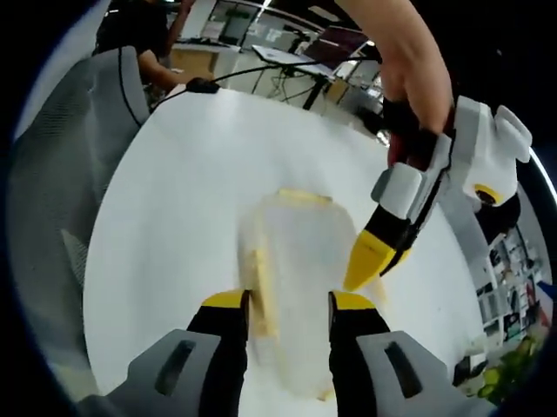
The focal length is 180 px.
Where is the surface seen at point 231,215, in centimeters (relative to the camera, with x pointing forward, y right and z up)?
(21.7, -6.6, -0.6)

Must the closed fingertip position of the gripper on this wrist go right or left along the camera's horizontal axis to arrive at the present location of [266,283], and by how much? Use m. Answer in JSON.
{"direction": "left", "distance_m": 0.032}

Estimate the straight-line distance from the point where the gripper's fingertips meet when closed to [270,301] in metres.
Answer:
0.067

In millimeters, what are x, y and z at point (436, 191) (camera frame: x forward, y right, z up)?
(122, 132, 17)

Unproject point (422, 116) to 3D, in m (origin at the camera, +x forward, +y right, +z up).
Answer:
(0.089, 0.094, 0.066)

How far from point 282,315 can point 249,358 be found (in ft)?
0.192

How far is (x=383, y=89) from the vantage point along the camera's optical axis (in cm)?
12.1

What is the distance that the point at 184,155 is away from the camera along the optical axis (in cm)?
24.0

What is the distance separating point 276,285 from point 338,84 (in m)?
5.378

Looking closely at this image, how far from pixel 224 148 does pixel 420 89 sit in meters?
0.284

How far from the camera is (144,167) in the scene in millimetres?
198

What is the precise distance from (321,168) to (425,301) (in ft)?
1.188

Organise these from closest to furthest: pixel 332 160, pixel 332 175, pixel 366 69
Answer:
pixel 332 175, pixel 332 160, pixel 366 69

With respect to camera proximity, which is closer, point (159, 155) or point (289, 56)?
point (159, 155)

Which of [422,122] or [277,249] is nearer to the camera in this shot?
[422,122]

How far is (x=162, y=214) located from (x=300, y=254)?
0.175 m

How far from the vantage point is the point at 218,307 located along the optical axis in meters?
0.082

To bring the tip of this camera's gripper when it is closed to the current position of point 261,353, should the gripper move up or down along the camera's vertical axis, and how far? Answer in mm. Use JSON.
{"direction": "down", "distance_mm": 81}

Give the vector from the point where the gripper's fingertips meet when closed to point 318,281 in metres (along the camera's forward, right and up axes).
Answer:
(0.084, 0.028, -0.030)

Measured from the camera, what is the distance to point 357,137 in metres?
0.633

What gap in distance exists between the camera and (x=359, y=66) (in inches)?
154.29

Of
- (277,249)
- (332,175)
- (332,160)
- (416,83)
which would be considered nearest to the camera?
(416,83)

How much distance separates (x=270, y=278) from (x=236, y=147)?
0.224 metres

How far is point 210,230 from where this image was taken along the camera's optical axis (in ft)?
0.636

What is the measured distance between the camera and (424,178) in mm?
86

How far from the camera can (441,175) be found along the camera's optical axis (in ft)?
0.379

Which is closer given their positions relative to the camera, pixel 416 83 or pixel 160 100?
pixel 416 83
